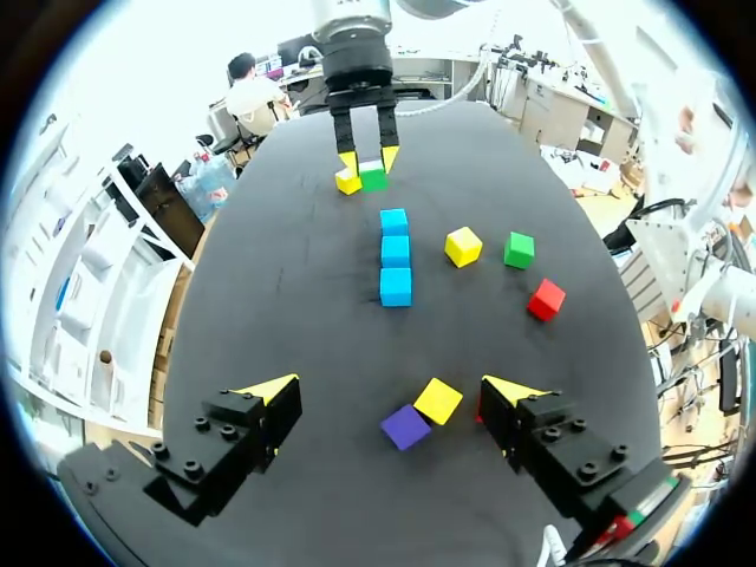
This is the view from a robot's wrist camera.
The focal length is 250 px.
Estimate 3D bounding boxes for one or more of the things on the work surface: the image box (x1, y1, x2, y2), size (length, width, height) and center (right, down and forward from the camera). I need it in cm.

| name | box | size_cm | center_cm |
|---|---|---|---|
| red cube | [528, 279, 566, 321] | [3.4, 3.3, 3.0] | [18.2, 2.1, 22.9] |
| blue cube | [380, 268, 412, 307] | [3.1, 3.0, 2.9] | [2.0, 0.7, 25.8] |
| yellow cube | [444, 227, 483, 268] | [3.4, 3.4, 3.0] | [9.7, -3.9, 27.6] |
| blue cube | [380, 209, 409, 236] | [3.1, 2.9, 2.9] | [2.1, -6.8, 30.5] |

